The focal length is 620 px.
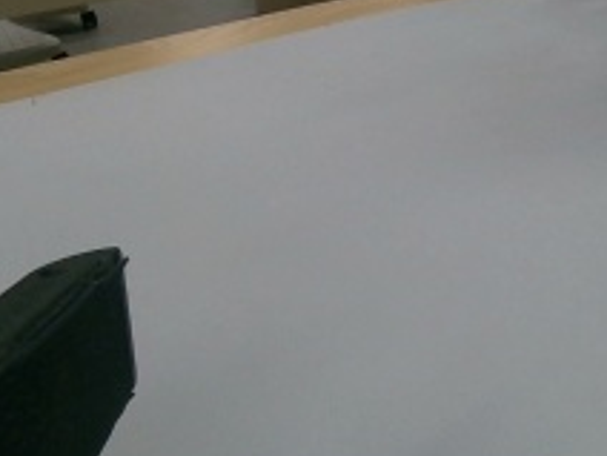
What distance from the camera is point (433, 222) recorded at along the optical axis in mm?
269

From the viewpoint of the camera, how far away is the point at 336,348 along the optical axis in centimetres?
21.4

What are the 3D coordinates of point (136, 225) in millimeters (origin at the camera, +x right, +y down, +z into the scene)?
(-71, -1, 272)

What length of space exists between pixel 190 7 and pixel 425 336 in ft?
7.064

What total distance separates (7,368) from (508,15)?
1.596 feet

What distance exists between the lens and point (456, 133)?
331 millimetres

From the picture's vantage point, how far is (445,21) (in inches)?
18.33

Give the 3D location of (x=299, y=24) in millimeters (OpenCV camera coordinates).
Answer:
(-2, -168, 515)

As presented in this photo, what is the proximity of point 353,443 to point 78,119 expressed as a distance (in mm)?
248

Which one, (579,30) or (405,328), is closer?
(405,328)

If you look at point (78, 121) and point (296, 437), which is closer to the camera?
point (296, 437)

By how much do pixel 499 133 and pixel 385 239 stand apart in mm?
116

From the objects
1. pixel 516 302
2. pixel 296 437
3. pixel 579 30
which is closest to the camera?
pixel 296 437

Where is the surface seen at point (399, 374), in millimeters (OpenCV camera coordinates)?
(32, 49, 204)

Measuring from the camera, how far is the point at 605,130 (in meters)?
0.331

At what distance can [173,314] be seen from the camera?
229 millimetres

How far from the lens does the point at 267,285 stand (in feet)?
0.790

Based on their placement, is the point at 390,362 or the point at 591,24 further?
the point at 591,24

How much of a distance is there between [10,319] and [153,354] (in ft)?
0.469

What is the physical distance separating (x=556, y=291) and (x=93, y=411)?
0.195 m

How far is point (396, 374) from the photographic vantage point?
20.4 centimetres

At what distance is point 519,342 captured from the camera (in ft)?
0.699

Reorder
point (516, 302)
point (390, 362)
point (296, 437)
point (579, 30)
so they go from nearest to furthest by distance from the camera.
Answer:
point (296, 437) → point (390, 362) → point (516, 302) → point (579, 30)
